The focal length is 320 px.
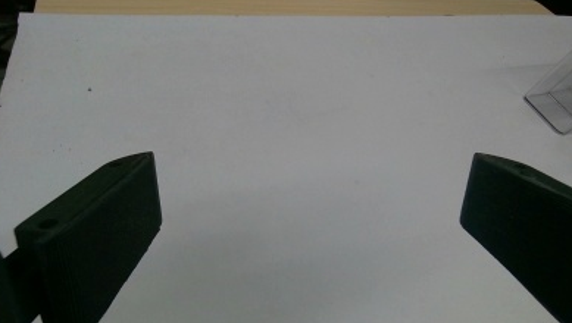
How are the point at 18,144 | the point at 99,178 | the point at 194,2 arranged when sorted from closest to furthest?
the point at 99,178 → the point at 18,144 → the point at 194,2

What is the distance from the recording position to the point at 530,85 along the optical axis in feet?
1.241

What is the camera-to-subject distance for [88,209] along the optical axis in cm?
6.3

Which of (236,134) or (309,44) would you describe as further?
(309,44)

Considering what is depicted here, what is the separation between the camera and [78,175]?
218 mm

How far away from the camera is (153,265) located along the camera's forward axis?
0.194m

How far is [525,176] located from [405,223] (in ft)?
0.568

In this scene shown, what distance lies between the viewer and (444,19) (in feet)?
1.436

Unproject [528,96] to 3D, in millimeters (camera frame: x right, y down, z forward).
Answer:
(280, -76, 362)

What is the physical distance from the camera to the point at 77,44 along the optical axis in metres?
0.290

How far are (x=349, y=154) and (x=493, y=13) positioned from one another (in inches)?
17.79

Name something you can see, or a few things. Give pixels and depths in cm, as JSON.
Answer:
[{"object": "bare sheet", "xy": [294, 132], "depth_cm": 27.3}, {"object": "box", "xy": [571, 96], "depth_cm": 36.5}]

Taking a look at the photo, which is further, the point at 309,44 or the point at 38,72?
the point at 309,44

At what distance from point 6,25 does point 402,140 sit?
4.940 feet

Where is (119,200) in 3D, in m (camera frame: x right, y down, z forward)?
(-0.037, 0.009, 0.072)

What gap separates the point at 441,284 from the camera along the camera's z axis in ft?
0.712

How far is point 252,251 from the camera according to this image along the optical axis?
209 mm

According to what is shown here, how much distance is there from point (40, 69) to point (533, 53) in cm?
56.6
